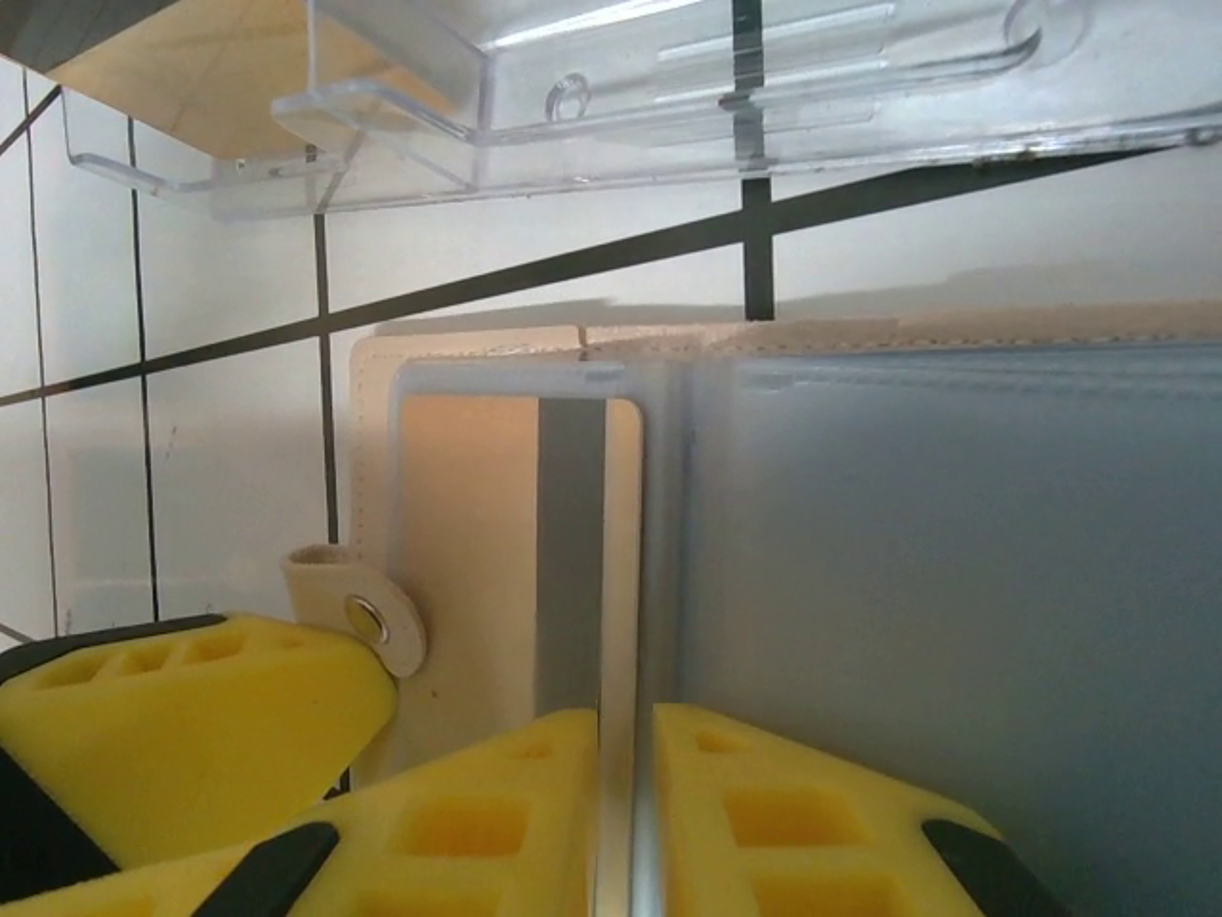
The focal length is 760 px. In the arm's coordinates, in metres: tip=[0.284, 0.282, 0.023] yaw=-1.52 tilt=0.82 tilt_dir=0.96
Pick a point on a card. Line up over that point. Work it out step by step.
Card: at (478, 554)
Where the gripper would land: (653, 733)
Error right in the picture: about -0.033 m
Error up in the picture: about 0.021 m
Picture right, in the arm's axes = (cos(yaw), sin(yaw)) = (cos(-1.52), sin(-1.52)) = (0.051, -0.999)
Picture up, in the arm's axes = (-sin(yaw), cos(yaw)) = (0.999, 0.051)
Move = error right * picture right + error up * picture up = -0.033 * (0.051, -0.999) + 0.021 * (0.999, 0.051) = (0.019, 0.034) m
Target = tip + move = (0.284, 0.282) + (0.019, 0.034) = (0.303, 0.316) m
Distance to move = sqrt(0.019^2 + 0.034^2) = 0.039 m
Lined up before the move (within 0.02 m)? 0.039 >= 0.02, so no
